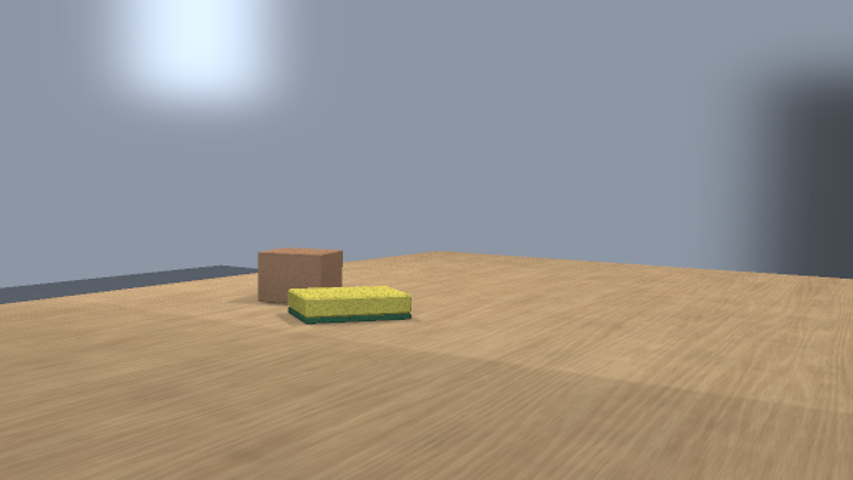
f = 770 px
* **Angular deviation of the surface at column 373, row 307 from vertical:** 2 degrees
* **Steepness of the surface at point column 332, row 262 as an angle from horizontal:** 90 degrees
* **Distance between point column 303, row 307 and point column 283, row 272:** 14 cm
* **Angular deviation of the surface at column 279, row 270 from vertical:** 0 degrees
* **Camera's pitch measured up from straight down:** 86 degrees
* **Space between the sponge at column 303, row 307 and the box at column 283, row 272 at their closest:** 4 cm
